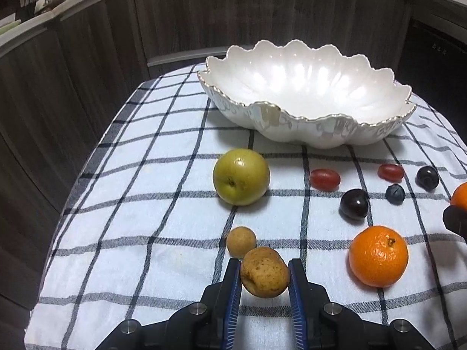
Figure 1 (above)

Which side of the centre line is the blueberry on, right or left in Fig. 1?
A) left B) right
B
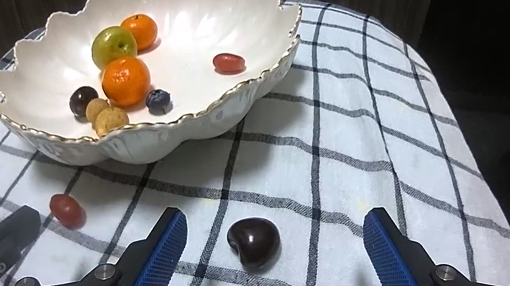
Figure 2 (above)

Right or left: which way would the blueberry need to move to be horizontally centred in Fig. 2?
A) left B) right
B
